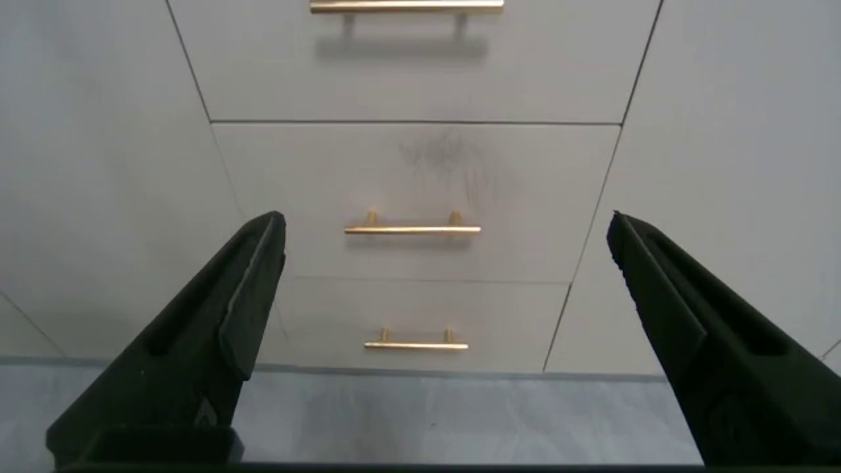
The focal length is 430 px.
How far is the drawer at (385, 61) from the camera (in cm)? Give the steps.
Actual size ≈ 38.7 cm
Edge pixels: (191, 61), (640, 61)
Size in pixels = 640 - 191 = 449 px
Depth = focal length · actual size / size in pixels = 430 · 38.7 / 449 = 37.1 cm
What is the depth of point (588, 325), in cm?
60.9
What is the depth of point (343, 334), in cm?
64.6
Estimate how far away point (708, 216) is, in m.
0.465
